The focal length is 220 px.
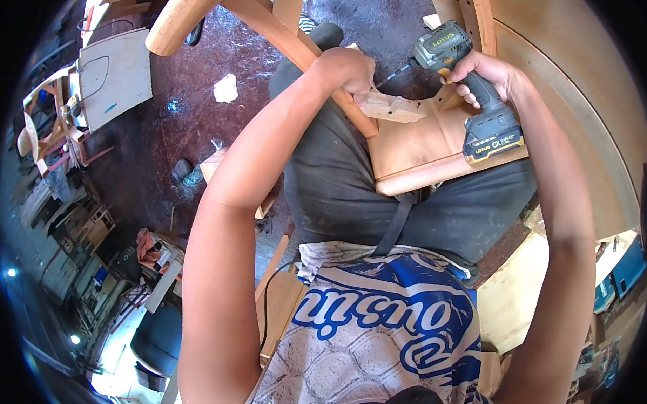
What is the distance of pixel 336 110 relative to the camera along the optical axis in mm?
334

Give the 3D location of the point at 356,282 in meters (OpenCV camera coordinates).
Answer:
(0.040, 0.096, 0.241)

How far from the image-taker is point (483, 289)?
1.238 m

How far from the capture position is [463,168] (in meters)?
0.332

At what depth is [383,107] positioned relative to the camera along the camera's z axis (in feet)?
1.234

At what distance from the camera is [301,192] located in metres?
0.377

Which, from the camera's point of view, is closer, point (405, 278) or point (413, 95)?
point (405, 278)

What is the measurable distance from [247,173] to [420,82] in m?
0.729

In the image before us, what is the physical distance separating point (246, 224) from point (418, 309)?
8.57 inches

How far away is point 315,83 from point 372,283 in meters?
0.252

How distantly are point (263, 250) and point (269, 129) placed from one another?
1.519 metres

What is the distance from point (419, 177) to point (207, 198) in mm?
353

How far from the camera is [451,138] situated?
35.3cm

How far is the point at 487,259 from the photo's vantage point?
1.079 m

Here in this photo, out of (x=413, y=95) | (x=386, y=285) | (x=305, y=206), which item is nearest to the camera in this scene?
(x=386, y=285)

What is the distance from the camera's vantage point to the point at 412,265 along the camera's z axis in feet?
0.905

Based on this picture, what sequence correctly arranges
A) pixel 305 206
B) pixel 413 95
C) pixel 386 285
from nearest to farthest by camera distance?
1. pixel 386 285
2. pixel 305 206
3. pixel 413 95

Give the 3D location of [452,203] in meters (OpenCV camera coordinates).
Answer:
(0.246, 0.001, 0.358)

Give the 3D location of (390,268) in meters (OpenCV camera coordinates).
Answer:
(0.091, 0.091, 0.276)

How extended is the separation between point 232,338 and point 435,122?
48.6 centimetres

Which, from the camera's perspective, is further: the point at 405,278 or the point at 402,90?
the point at 402,90

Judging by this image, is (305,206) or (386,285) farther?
(305,206)

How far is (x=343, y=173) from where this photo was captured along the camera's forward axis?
0.360 m
